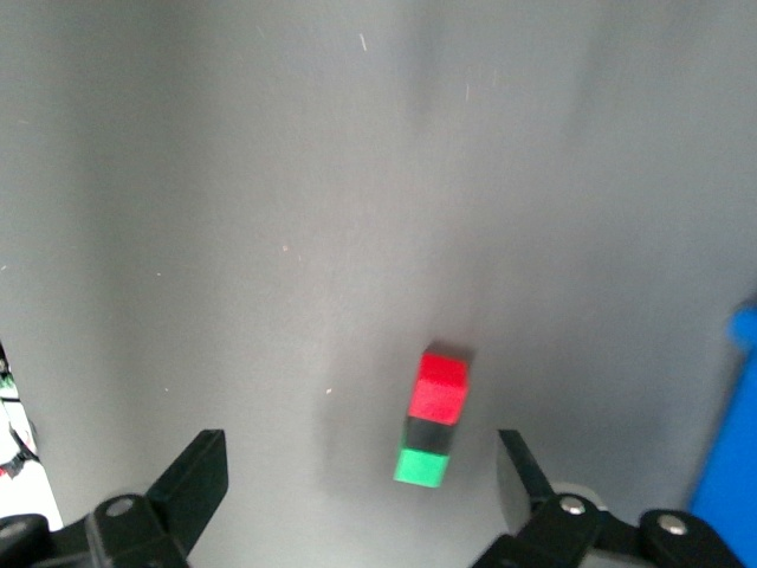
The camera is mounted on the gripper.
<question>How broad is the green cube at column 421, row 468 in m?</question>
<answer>0.039 metres</answer>
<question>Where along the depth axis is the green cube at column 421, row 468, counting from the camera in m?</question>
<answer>0.374 metres</answer>
